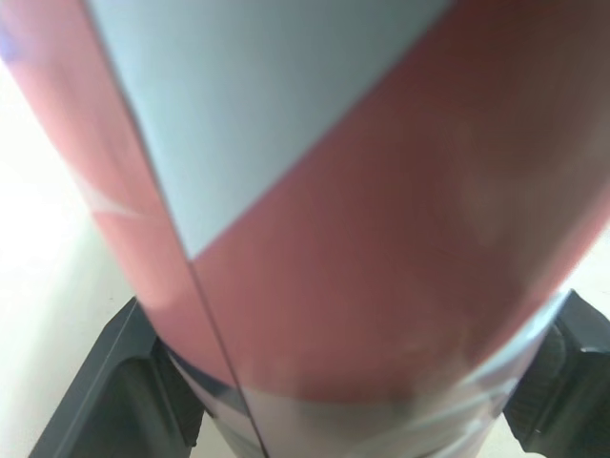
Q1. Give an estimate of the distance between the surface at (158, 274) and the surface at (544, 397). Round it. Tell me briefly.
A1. 7 centimeters or so.

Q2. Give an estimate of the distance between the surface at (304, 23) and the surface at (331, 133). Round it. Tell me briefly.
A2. 1 centimeter or so.

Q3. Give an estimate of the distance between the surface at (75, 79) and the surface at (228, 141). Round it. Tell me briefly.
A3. 2 centimeters or so.

